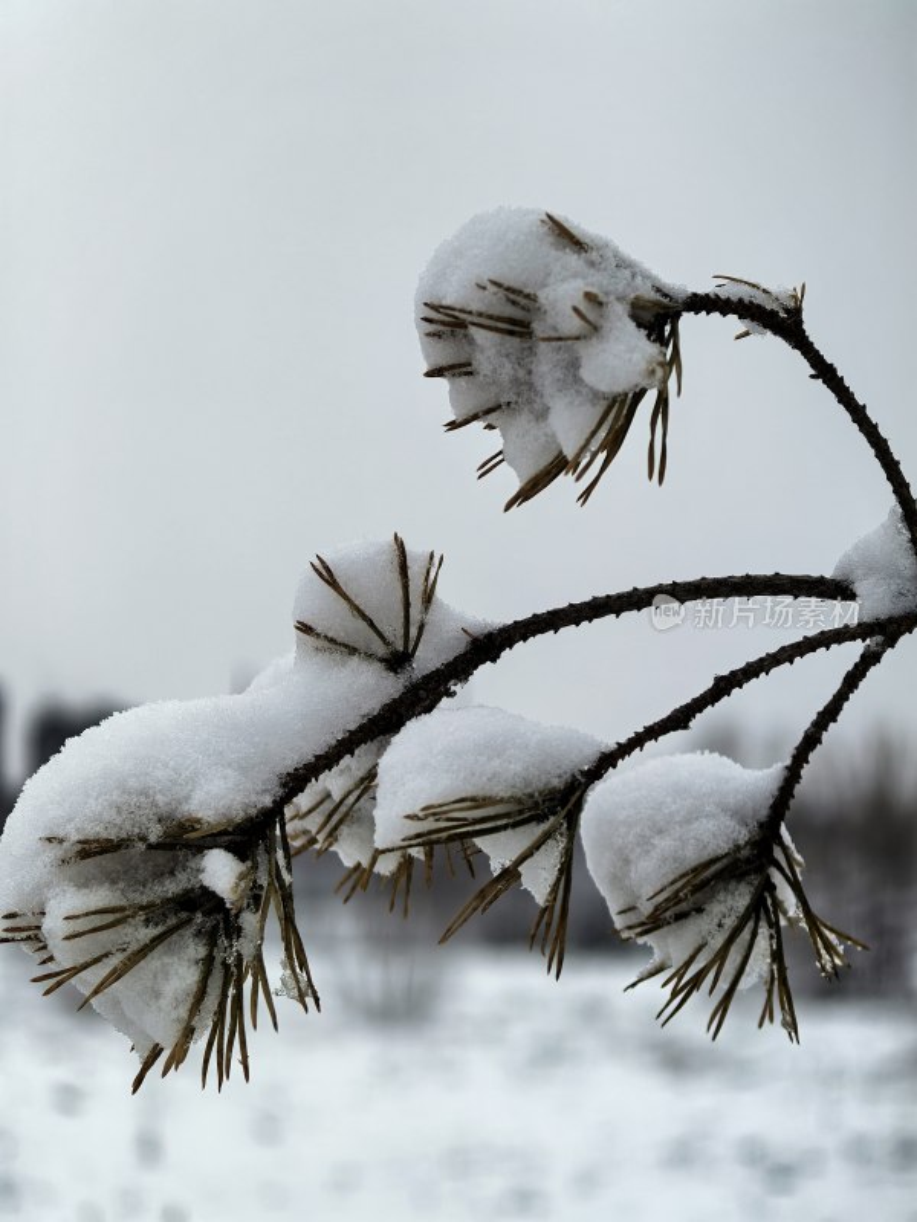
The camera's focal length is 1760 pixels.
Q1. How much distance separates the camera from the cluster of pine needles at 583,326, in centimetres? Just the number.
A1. 45.3

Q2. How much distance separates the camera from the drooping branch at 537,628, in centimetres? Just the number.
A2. 47.0

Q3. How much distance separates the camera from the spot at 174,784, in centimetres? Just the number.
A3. 44.4

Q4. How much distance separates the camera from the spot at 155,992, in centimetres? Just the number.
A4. 43.6

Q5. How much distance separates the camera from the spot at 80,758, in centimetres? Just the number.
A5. 45.3

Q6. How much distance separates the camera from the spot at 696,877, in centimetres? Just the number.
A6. 46.5

